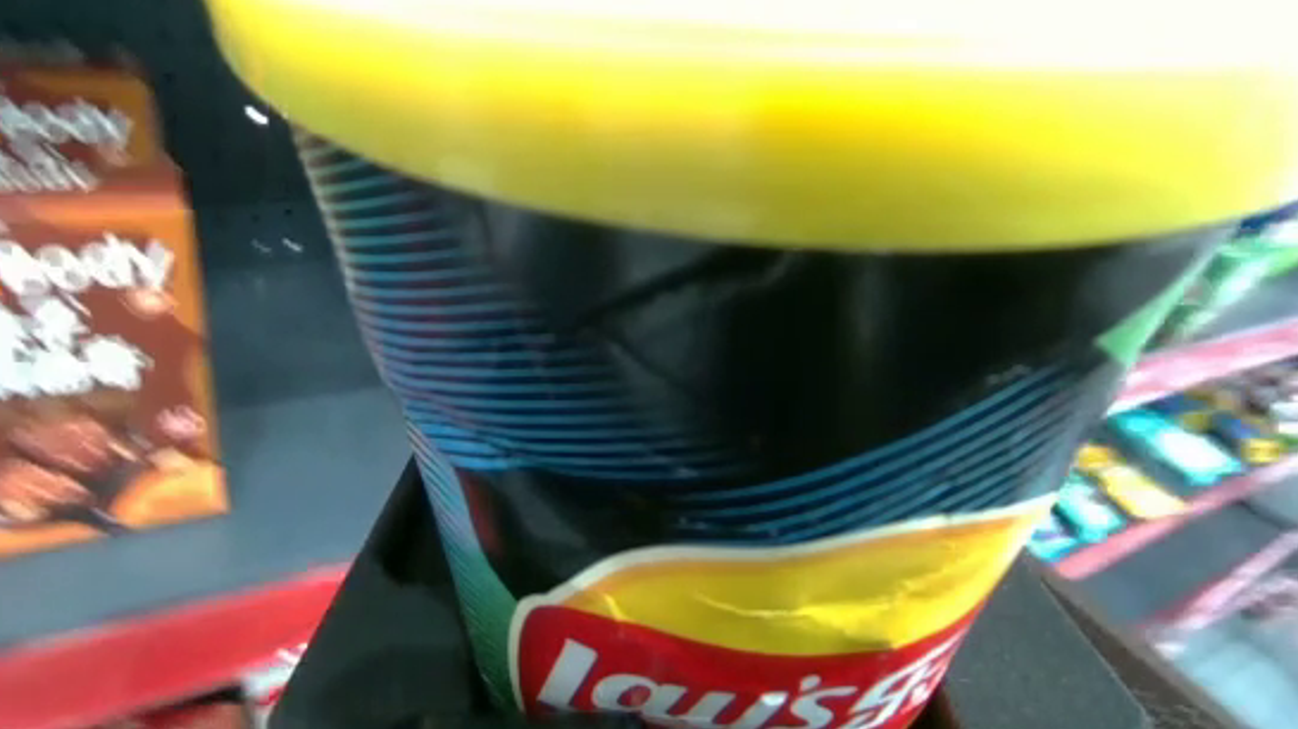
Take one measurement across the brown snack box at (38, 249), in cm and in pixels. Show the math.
Physical size ≈ 22.6 cm
Endpoints: (38, 72), (38, 549)
Size in the image = 549 − 72 = 477 px
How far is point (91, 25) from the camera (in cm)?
47.4
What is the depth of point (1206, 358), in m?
0.807
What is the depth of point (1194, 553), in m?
1.690
